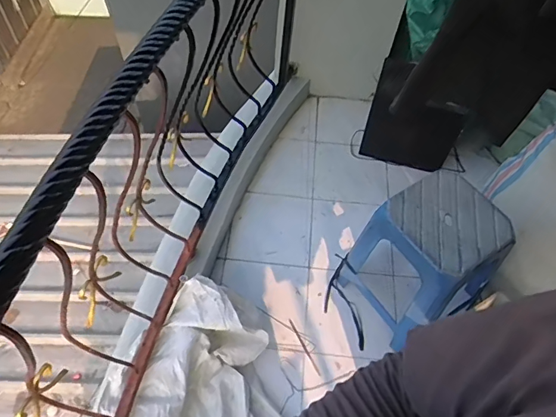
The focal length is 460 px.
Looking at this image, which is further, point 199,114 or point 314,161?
point 314,161

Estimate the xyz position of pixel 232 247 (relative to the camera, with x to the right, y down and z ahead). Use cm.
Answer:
(-16.4, 14.0, 163.2)

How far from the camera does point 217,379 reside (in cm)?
131.1

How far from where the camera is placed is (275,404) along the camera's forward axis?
4.439 ft

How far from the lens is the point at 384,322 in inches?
59.03

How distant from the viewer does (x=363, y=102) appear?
203.3cm

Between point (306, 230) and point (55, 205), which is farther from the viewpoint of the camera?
point (306, 230)

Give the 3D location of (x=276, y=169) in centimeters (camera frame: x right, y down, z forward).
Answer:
(-0.5, -15.5, 181.2)

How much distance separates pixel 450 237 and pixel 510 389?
98.5cm

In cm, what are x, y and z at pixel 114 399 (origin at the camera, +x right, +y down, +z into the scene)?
(-43.7, 50.9, 121.4)

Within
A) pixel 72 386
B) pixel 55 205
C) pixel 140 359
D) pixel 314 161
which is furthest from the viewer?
pixel 72 386

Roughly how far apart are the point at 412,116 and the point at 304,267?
66.4 cm

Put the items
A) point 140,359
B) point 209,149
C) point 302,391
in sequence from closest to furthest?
1. point 140,359
2. point 302,391
3. point 209,149

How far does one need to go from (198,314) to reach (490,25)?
3.311 ft

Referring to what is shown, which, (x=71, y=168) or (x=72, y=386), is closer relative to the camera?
(x=71, y=168)

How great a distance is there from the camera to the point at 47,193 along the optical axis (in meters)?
0.605

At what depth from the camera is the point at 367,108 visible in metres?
1.973

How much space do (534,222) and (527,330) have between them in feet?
4.470

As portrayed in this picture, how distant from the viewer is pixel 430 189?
1.242 metres

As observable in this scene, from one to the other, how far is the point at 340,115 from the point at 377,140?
0.674 ft

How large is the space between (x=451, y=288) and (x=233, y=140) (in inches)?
35.96

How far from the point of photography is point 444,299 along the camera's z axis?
4.072ft

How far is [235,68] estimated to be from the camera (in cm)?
164.5
